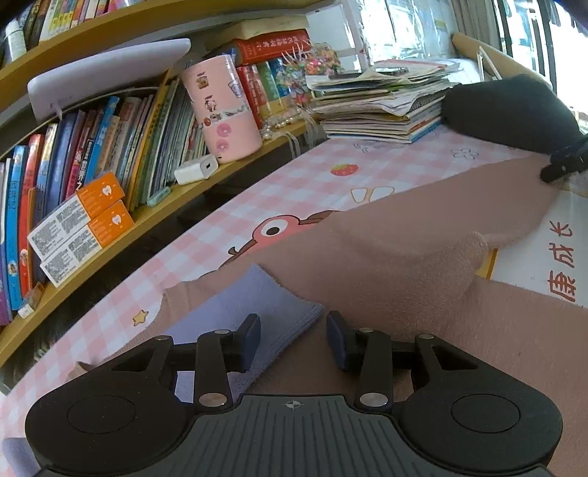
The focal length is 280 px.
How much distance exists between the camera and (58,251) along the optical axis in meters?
0.25

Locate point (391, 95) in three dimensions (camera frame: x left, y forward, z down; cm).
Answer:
(-14.4, 33.9, -23.3)

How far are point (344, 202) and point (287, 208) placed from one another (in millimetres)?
66

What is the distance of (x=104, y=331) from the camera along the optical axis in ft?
0.74

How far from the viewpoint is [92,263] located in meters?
0.28

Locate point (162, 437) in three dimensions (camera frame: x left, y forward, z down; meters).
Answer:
(0.028, 0.044, 0.039)

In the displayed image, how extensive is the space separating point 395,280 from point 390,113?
31.8 cm

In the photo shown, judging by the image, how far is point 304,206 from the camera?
0.31 m

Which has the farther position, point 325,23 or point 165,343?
point 325,23

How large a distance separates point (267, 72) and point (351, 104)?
0.22 meters

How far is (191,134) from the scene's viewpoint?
388 mm

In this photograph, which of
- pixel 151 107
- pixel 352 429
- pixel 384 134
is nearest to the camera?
pixel 352 429

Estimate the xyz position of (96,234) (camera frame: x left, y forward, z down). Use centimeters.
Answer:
(25.0, 28.4, -2.4)

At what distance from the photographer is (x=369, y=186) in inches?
11.82

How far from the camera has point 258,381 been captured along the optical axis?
13.7cm

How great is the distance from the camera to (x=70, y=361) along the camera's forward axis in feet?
0.67

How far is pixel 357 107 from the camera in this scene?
0.38 meters

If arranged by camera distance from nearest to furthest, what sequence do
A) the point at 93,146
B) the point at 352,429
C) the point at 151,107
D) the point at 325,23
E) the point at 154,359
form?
1. the point at 352,429
2. the point at 154,359
3. the point at 93,146
4. the point at 151,107
5. the point at 325,23

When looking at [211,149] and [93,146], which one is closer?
[93,146]

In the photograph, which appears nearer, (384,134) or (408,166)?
(408,166)

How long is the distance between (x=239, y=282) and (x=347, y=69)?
1.969 ft

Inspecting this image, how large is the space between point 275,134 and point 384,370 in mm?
436

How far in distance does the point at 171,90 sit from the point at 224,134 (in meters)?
0.12
